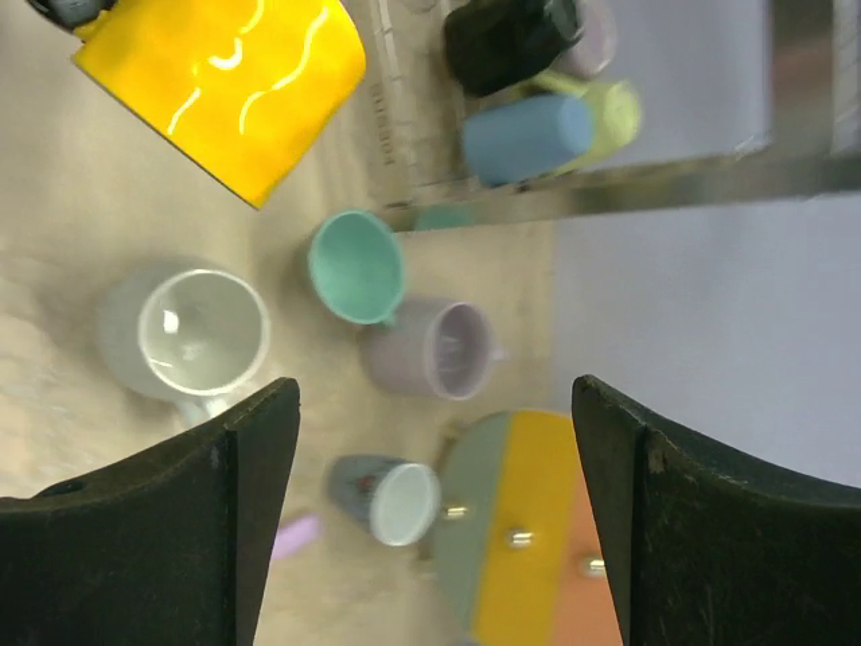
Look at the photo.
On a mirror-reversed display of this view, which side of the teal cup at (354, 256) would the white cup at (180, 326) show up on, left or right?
right
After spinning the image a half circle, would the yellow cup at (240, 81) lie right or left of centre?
right
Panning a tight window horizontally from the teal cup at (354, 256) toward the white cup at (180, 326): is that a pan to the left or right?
left
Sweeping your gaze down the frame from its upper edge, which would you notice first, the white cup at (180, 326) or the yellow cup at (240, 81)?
the yellow cup
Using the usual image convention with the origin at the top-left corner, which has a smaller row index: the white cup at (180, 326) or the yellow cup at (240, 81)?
the yellow cup
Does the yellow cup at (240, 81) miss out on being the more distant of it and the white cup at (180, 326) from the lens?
yes
